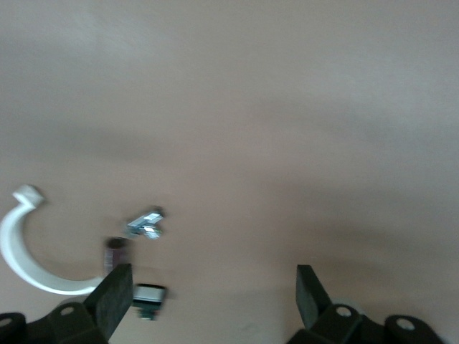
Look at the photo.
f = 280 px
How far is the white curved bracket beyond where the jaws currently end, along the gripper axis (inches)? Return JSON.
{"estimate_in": 9}
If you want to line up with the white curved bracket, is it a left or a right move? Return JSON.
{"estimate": "left"}
